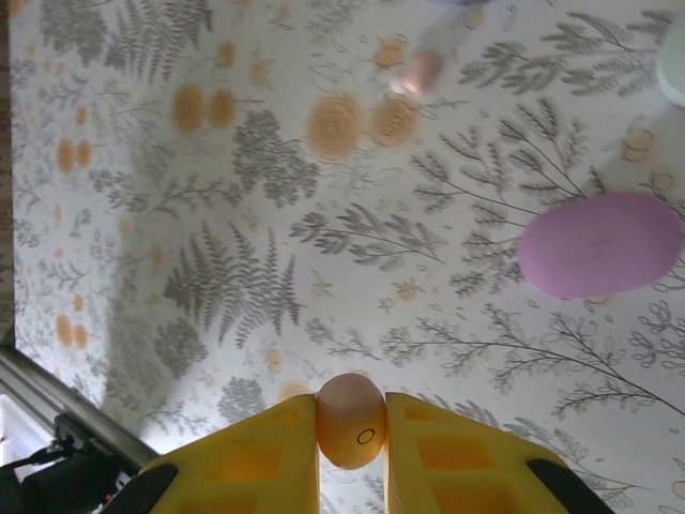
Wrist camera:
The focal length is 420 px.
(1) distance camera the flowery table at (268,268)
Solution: roughly 30.2 cm
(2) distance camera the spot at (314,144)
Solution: roughly 27.2 cm
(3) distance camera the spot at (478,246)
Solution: roughly 21.9 cm
